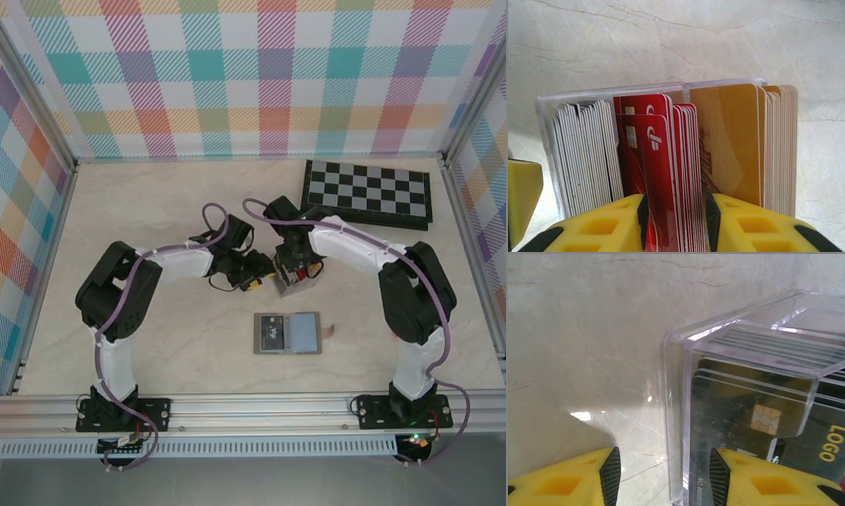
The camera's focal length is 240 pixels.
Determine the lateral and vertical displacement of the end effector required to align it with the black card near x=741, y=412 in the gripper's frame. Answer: Right: 2.6 cm / up: 2.3 cm
